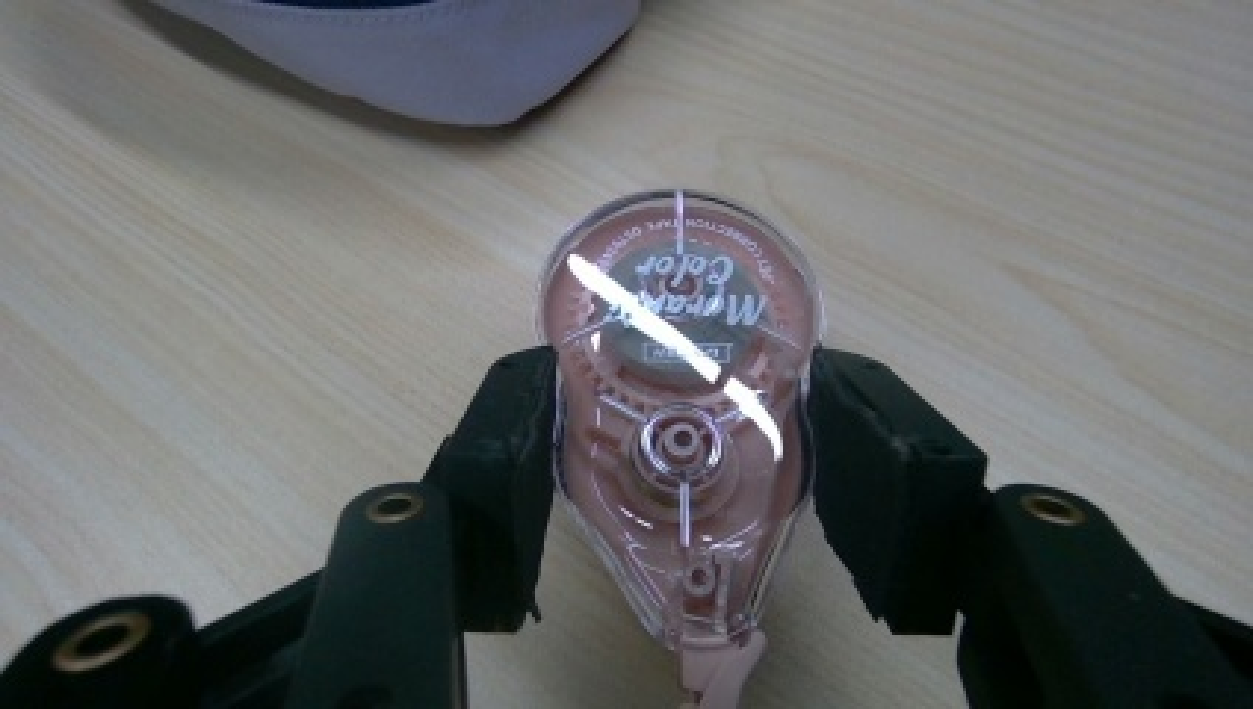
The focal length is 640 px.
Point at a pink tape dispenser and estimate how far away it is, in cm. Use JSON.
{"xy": [681, 311], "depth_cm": 8.9}
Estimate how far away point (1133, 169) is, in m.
0.181
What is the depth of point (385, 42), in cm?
15.3
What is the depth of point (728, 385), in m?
0.087
